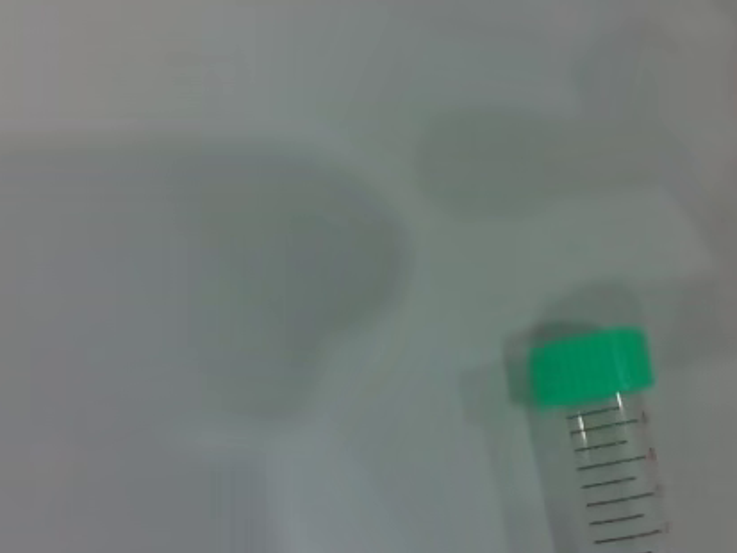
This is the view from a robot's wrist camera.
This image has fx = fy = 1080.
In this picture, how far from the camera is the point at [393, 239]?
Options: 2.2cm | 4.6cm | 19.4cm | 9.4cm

19.4cm

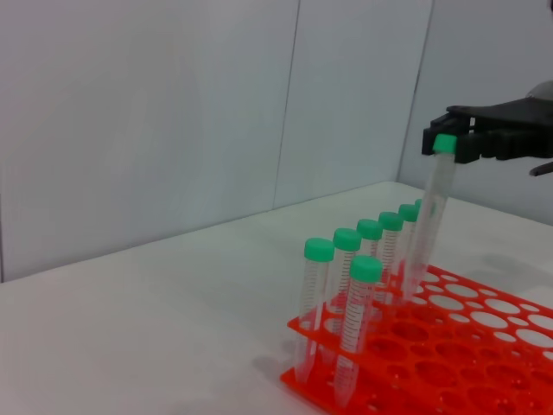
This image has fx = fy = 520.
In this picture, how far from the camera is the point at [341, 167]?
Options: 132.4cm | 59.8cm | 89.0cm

89.0cm

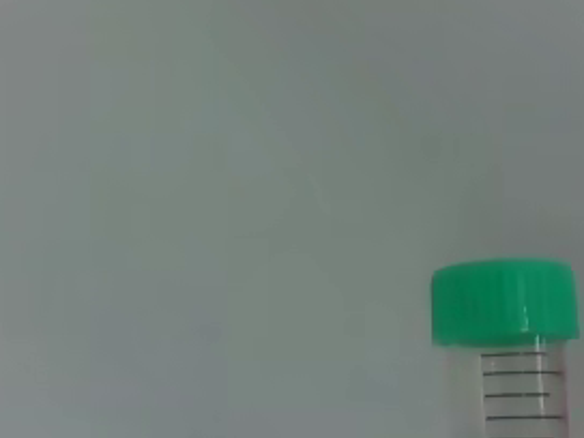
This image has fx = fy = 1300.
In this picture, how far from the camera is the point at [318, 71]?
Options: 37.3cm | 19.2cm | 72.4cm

37.3cm

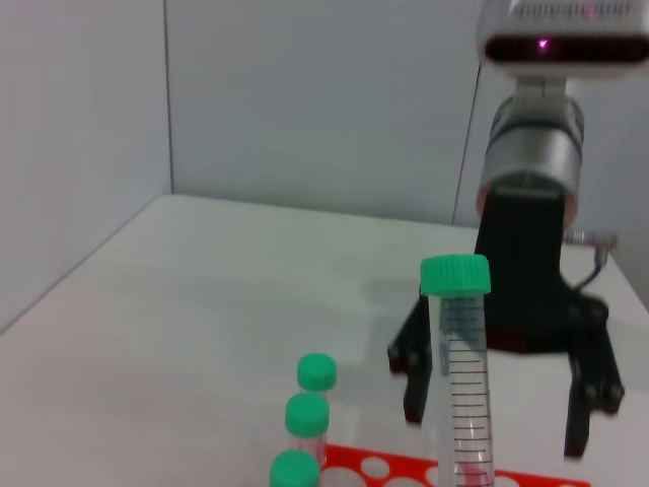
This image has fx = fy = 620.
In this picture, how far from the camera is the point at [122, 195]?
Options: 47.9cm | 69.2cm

69.2cm

